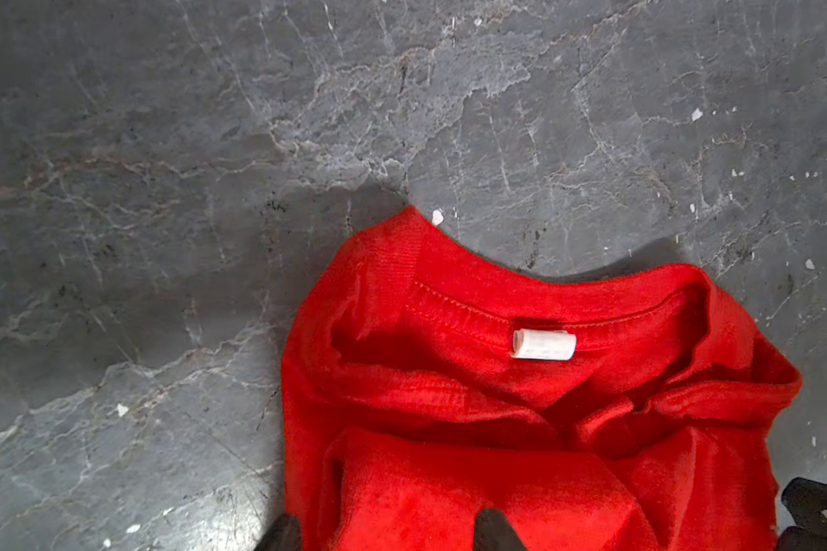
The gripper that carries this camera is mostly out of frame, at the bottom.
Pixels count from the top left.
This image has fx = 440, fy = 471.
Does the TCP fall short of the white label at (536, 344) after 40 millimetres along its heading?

Yes

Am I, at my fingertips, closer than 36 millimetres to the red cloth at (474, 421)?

No

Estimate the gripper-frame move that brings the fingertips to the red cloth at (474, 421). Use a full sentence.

Measured from the fingertips in the end effector's frame, the red cloth at (474, 421) lies 32 millimetres right, 21 millimetres down and 60 millimetres forward.

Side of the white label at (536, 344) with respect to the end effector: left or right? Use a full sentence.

Measured against the claw, the white label at (536, 344) lies right.

